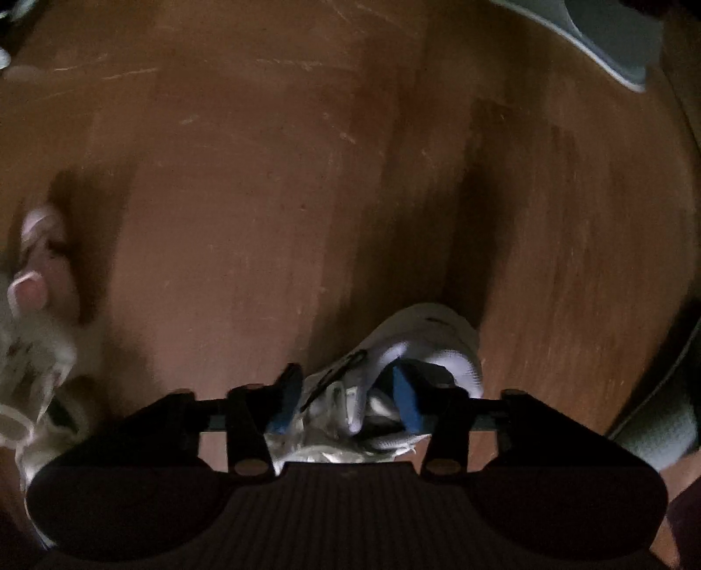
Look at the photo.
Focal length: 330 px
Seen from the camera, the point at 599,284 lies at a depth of 196 mm.
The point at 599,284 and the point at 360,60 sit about 247 mm from each other.
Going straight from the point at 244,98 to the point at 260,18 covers 91 mm.
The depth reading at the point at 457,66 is 194 mm.
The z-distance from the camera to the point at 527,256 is 201 mm.
